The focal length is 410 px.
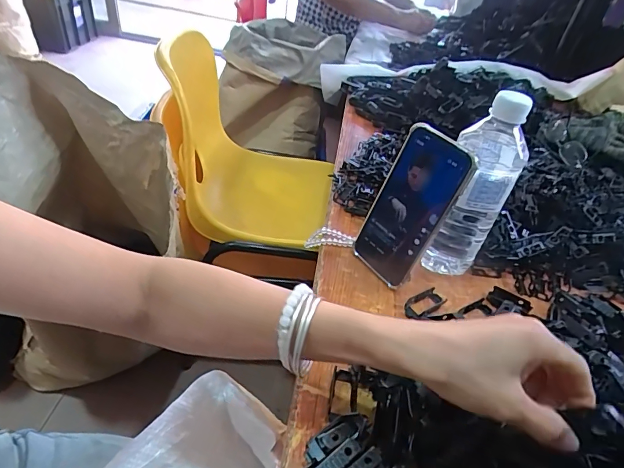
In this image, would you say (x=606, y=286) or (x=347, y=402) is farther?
(x=606, y=286)

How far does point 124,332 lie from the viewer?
1.011 feet

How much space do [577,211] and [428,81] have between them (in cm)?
38.3

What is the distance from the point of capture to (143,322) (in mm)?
304

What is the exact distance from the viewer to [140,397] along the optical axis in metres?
0.943

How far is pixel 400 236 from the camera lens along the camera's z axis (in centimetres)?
44.3

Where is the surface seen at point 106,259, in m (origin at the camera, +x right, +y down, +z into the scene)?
(-0.146, 0.018, 0.287)

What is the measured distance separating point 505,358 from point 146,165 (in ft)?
1.993

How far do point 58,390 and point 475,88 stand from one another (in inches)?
41.94

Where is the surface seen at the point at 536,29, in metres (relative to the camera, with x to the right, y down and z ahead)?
(0.671, -0.612, 1.214)

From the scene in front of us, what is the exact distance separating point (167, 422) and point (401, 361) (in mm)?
248

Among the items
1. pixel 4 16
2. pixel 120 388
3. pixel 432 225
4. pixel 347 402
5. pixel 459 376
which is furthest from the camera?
pixel 4 16

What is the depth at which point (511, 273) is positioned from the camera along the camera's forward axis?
1.662 ft

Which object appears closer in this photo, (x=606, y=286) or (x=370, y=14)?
(x=606, y=286)

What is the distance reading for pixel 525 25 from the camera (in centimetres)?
117.6

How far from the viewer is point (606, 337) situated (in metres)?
0.410

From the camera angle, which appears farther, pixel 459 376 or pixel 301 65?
pixel 301 65

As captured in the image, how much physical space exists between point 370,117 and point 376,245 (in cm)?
39.5

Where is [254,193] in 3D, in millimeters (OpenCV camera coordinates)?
(-134, -95, 944)

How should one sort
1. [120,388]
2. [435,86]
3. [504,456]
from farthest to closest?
[120,388], [435,86], [504,456]

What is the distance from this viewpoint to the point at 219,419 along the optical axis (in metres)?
0.426

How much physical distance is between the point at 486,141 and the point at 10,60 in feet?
2.140

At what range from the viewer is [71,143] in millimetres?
755
